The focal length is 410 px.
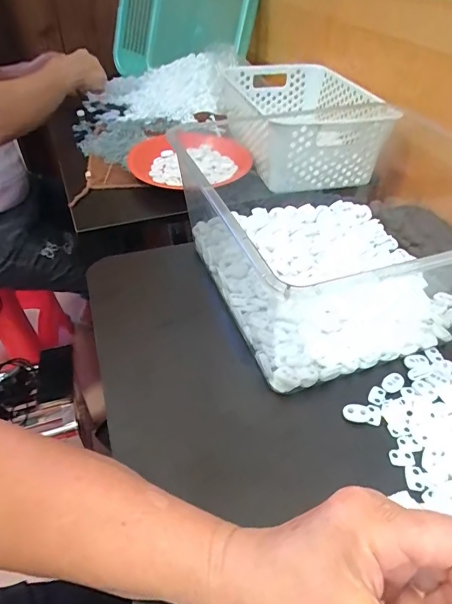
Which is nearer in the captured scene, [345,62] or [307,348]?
[307,348]

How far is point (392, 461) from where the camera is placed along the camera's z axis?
1.050 feet

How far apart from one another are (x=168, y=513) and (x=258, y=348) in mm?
186

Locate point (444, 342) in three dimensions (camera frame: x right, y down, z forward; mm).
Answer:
(217, 40, 407)

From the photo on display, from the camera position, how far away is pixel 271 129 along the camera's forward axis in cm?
59.7

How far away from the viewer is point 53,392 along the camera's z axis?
93.0 cm

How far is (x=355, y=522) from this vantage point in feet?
0.61

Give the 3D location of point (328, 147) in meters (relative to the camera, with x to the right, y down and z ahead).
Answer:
(0.149, -0.224, 0.591)

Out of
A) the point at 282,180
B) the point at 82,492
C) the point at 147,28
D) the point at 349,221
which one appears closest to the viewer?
the point at 82,492

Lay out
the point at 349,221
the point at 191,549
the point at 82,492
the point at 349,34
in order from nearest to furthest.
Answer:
the point at 191,549, the point at 82,492, the point at 349,221, the point at 349,34

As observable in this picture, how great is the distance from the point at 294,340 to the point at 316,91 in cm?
67.7

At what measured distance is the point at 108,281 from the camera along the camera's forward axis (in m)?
0.47

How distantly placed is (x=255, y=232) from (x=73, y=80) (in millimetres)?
548

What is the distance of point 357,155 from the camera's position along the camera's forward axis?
62.0cm

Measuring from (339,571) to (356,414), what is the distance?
0.18m

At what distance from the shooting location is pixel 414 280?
0.46m

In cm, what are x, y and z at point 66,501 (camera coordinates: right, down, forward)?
(-9.6, 12.0, 24.6)

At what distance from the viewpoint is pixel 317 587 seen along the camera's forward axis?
0.587 feet

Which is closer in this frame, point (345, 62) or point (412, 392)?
point (412, 392)

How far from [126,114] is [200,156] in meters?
0.34

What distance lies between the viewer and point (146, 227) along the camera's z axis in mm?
838

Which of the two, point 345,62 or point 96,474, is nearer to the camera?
point 96,474

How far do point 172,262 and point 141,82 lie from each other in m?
0.88
